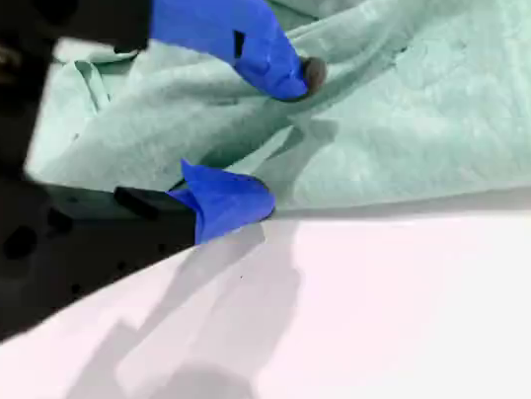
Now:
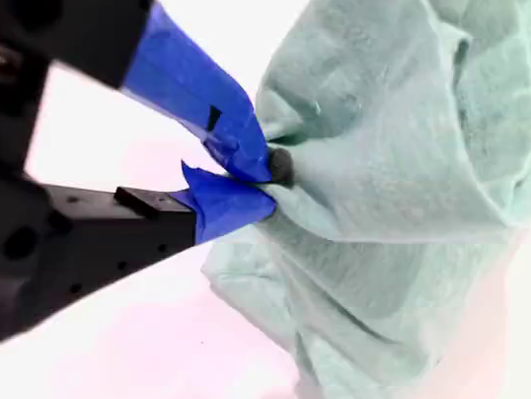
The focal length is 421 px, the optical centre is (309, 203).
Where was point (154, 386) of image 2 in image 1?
out of view
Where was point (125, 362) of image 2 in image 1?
out of view
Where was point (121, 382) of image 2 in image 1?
out of view
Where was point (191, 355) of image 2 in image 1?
out of view
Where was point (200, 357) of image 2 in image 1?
out of view
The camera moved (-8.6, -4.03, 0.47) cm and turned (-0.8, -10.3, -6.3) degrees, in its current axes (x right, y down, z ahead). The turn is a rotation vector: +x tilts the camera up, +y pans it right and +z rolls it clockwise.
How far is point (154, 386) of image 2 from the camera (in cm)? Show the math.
In image 1: out of view, so can't triangulate
Depth ≈ 23.6 cm
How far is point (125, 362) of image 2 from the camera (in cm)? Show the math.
In image 1: out of view, so can't triangulate
Depth ≈ 25.4 cm
